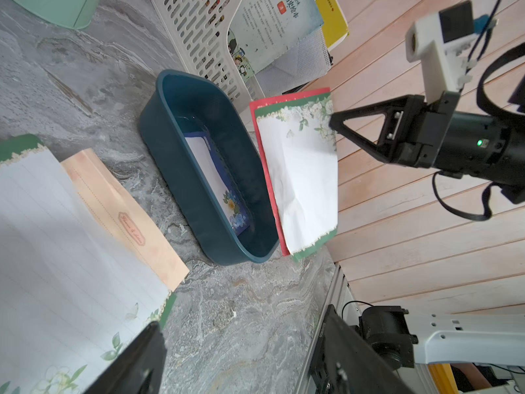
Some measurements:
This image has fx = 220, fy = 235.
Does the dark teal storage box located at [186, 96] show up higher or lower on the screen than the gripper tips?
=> higher
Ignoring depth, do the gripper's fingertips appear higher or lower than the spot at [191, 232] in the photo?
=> lower
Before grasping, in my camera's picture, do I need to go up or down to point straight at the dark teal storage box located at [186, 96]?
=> up
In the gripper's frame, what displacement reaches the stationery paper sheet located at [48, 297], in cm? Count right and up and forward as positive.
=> -12.3, -2.4, 3.5
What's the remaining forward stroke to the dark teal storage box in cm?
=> 27.7
